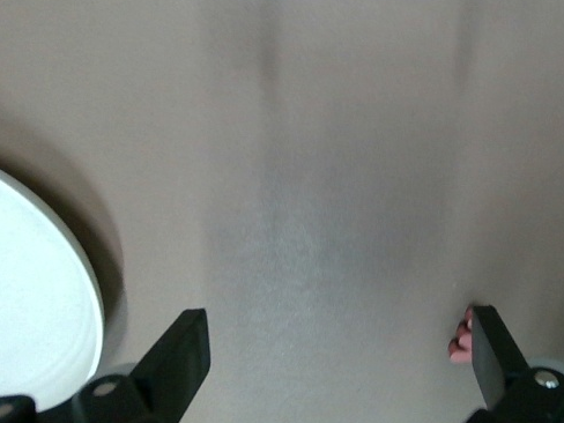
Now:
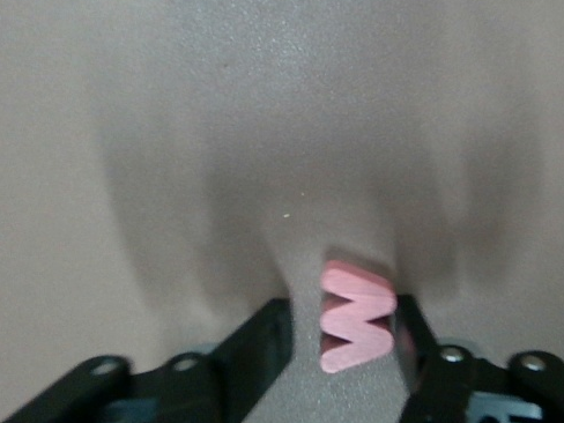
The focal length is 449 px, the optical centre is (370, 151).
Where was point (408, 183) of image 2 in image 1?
[521, 282]
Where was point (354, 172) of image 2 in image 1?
[497, 272]
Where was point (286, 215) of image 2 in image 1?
[455, 285]
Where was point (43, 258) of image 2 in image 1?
[324, 280]
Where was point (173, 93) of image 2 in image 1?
[421, 217]
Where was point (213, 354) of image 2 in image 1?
on the gripper
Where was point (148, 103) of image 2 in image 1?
[406, 219]
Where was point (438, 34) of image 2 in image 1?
out of view
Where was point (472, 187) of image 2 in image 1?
[551, 290]
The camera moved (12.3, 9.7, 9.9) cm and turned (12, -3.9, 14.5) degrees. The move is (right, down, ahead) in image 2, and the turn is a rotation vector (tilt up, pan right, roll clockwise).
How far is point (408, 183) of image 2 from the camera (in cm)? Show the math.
In image 1: (521, 282)
Lens distortion: small
With the camera's turn undone = (521, 282) rotated by (-12, 3.9, -14.5) degrees = (614, 344)
Disparity in x = 614 − 408 = 206 px
Pixels from centre = 614 − 370 = 244 px
Depth = (focal length × move right − pixels from centre × move ahead) / disparity = (449 × 12.3 − 244 × 9.9) / 206 = (5522.7 − 2415.6) / 206 = 3107.1 / 206 = 15.1 cm
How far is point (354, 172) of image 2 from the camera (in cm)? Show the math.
In image 1: (497, 272)
Lens distortion: small
With the camera's turn undone = (497, 272) rotated by (-12, 3.9, -14.5) degrees = (584, 339)
Disparity in x = 584 − 354 = 230 px
Pixels from centre = 584 − 370 = 214 px
Depth = (focal length × move right − pixels from centre × move ahead) / disparity = (449 × 12.3 − 214 × 9.9) / 230 = (5522.7 − 2118.6) / 230 = 3404.1 / 230 = 14.8 cm
